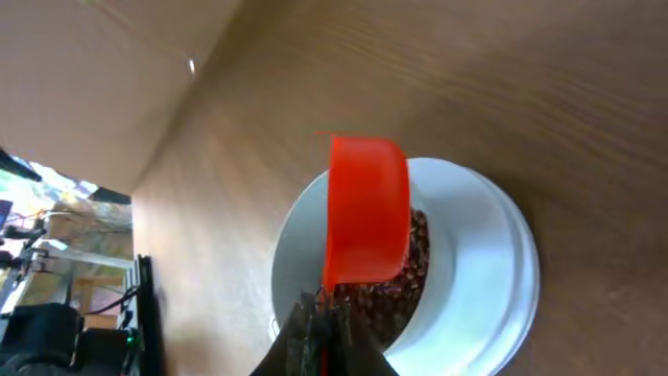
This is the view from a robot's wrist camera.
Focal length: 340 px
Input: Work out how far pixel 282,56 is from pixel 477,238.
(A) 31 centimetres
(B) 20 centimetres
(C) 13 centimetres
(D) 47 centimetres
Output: D
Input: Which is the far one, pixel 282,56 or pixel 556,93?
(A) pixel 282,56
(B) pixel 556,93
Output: A
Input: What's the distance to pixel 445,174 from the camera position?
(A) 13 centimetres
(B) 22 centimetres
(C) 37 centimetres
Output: B
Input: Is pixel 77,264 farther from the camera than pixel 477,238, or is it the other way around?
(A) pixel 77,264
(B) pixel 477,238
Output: A
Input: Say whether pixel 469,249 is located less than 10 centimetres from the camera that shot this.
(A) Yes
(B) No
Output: B
